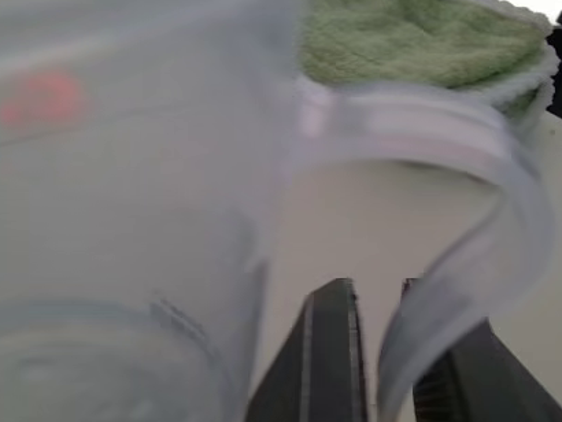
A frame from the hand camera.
(1) Tell me how far into the scene the spot at <357, 384> sits, measured from the camera. Tell me briefly.
Solution: The spot at <357, 384> appears at a camera distance of 2.4 inches.
(2) The spot at <357, 384> and the spot at <535, 95>: distance? Tell me briefly.
Solution: The distance separating the spot at <357, 384> and the spot at <535, 95> is roughly 10.8 inches.
(3) Let me check the distance from the spot at <416, 39> to the spot at <351, 32>. Tell me briefly.
Solution: The straight-line distance between the spot at <416, 39> and the spot at <351, 32> is 1.3 inches.
